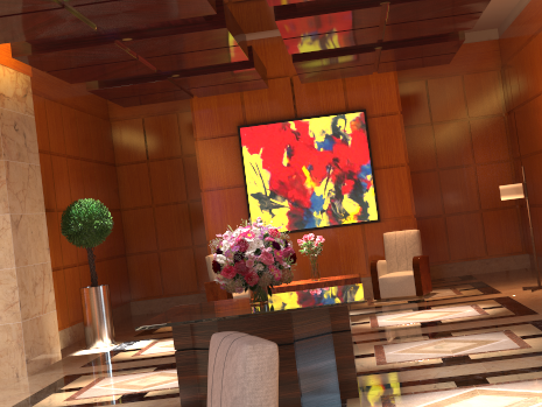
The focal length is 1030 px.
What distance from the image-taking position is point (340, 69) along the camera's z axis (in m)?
14.0

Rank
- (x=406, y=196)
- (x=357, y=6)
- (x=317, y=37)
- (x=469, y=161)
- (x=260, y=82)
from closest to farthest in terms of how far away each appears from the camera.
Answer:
(x=357, y=6) → (x=317, y=37) → (x=260, y=82) → (x=406, y=196) → (x=469, y=161)

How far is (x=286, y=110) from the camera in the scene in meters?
15.9

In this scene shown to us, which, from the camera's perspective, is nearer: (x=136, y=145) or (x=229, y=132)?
(x=229, y=132)

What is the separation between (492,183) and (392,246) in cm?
341

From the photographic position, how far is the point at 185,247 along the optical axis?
59.9 ft

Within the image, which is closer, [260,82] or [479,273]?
[260,82]

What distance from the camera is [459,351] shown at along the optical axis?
9227 millimetres

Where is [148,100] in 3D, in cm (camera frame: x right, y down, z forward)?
(-176, -148, 1481)

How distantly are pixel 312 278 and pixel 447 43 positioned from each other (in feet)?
11.2

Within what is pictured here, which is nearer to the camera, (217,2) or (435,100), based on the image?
(217,2)

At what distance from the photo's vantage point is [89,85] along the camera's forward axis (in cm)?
1310

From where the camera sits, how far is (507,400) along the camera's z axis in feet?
22.4

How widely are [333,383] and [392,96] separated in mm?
8809

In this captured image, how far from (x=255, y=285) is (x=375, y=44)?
19.2ft

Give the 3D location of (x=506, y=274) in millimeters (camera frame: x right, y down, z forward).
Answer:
(3857, 1159, 16967)

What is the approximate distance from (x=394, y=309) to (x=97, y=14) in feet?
21.4

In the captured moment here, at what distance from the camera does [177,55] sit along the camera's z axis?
11.3 meters

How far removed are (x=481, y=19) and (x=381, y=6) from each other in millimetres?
7250

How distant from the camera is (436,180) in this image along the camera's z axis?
17876 millimetres

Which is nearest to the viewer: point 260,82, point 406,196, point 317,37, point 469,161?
point 317,37

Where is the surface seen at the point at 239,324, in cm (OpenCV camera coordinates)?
(-22, 85, 728)

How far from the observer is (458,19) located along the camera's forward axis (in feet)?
36.7
